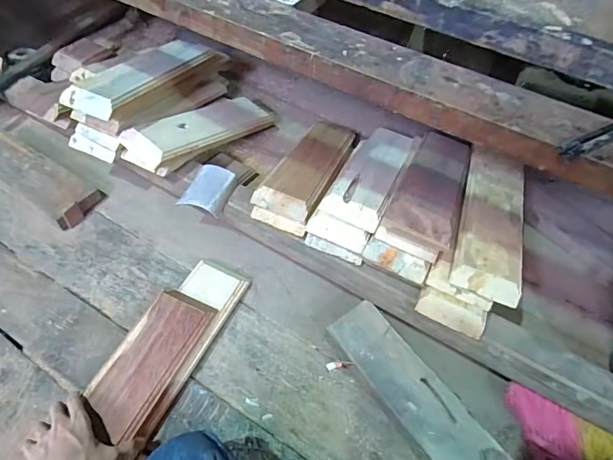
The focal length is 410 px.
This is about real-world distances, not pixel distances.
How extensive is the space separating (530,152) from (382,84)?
16.0cm

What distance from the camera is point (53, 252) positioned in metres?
0.78

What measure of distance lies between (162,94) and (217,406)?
2.022 feet

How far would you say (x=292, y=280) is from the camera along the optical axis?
2.641 feet

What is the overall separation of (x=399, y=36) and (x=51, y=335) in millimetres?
1247

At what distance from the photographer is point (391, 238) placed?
70.7 cm

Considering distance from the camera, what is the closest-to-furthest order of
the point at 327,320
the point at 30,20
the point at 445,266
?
the point at 445,266 < the point at 327,320 < the point at 30,20

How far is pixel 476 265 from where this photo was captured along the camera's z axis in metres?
0.67

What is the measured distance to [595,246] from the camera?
0.94m

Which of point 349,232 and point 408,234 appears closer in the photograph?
point 408,234

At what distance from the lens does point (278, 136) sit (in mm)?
1055

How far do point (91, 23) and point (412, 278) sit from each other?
3.605ft

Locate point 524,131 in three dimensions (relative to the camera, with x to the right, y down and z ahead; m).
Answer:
(0.206, -0.093, 0.413)

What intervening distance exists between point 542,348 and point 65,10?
1348mm

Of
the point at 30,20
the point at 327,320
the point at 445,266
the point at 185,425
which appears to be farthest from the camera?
the point at 30,20

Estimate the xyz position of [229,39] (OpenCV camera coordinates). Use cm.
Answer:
(-9.5, -23.4, 50.7)

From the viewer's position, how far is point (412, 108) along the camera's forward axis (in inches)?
17.63

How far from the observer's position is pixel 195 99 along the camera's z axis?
0.97m

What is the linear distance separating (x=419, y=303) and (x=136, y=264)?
0.53 m

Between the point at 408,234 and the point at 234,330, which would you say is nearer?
the point at 408,234

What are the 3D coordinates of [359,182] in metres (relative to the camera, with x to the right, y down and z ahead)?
(0.096, -0.087, 0.778)

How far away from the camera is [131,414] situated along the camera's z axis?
1.889ft
